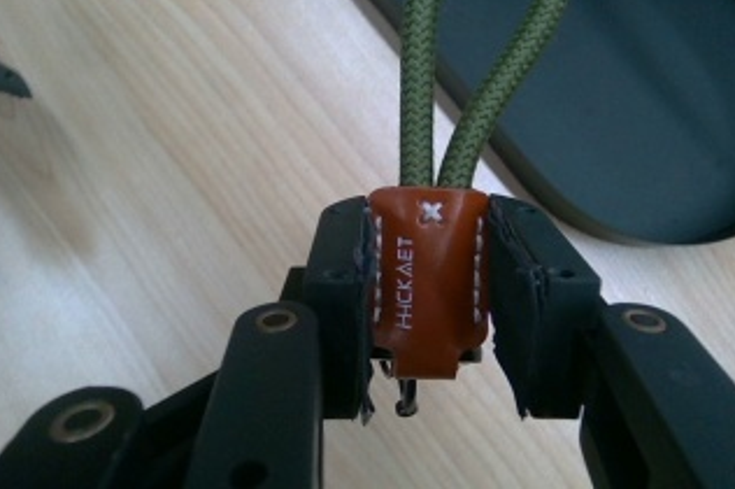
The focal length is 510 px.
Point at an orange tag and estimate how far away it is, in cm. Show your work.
Location: (429, 303)
Endpoints: (427, 189), (427, 378)
Apparent span = 378 - 189 = 189 px
Actual span ≈ 3.3 cm
Distance from the camera = focal length · actual span / apparent span = 510 · 3.3 / 189 = 8.9 cm
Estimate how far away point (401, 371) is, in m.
0.088
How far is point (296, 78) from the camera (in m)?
0.260
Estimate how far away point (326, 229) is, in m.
0.087
